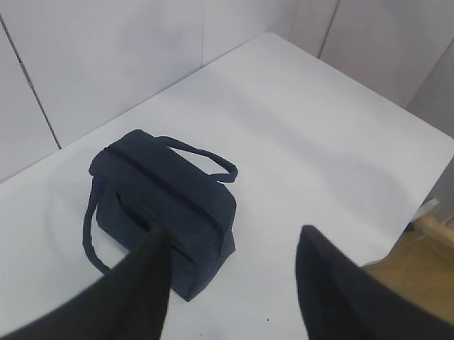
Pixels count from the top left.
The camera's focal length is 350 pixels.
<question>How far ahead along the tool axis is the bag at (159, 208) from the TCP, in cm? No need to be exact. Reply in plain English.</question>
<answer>For the fingertips to be even with the bag at (159, 208), the arm must advance 30 centimetres.</answer>
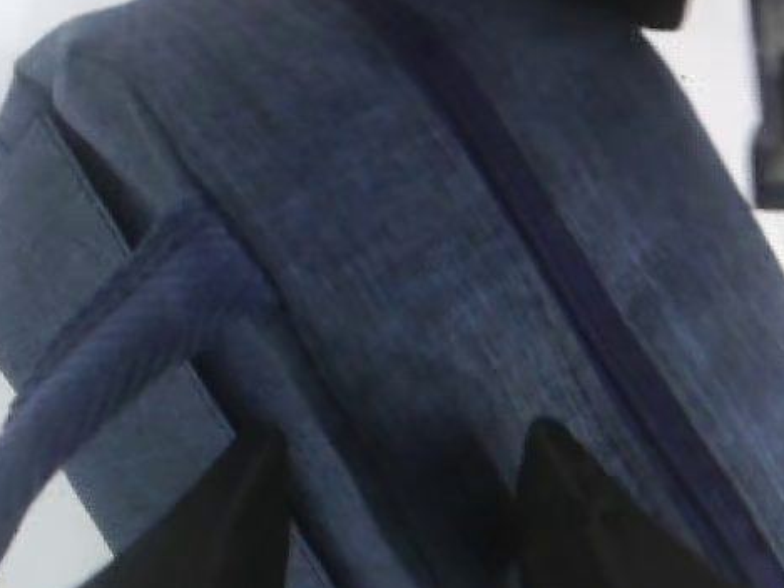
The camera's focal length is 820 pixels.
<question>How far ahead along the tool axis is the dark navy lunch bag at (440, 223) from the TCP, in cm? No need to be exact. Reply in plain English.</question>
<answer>For the fingertips to be even with the dark navy lunch bag at (440, 223), the arm must advance 2 centimetres.</answer>
